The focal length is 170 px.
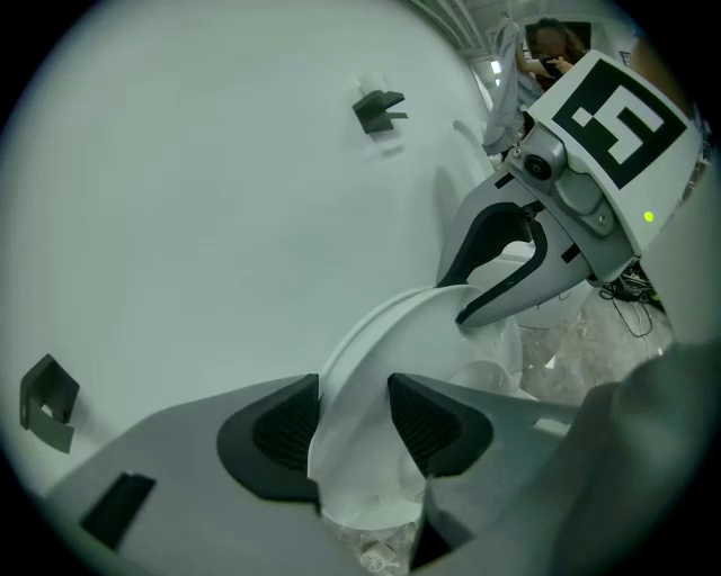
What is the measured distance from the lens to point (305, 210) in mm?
355

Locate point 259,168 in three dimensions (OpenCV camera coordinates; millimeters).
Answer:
(-206, -243, 269)

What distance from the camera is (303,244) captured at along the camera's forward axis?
1.208ft

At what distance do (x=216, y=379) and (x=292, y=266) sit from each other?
306mm

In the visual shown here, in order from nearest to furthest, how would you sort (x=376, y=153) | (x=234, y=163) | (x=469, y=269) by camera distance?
(x=469, y=269), (x=234, y=163), (x=376, y=153)

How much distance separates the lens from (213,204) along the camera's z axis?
231mm

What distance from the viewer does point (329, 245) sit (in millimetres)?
413

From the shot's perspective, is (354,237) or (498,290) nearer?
(498,290)

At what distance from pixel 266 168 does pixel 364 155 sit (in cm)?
29.1

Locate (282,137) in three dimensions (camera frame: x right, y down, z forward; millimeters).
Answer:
(-174, -330, 277)

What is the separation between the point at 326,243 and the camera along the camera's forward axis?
405mm

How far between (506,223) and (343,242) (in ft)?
1.228

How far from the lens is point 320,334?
1.429 feet

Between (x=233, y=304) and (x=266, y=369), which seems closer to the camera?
(x=233, y=304)

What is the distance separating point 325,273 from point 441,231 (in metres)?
0.646

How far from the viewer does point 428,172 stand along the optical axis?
0.635 m

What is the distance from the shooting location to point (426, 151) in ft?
1.999
